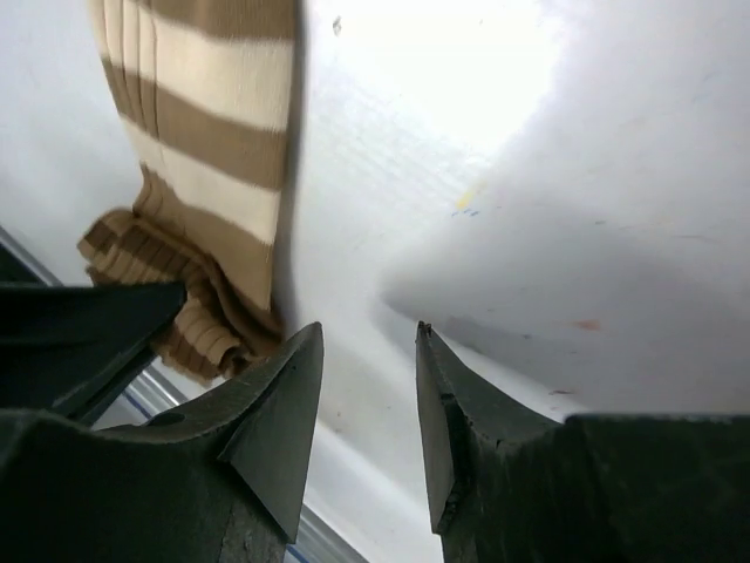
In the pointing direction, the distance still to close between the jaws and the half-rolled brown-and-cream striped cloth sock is 5.7 cm.
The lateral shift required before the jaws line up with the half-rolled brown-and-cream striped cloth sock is 5.2 cm to the left.
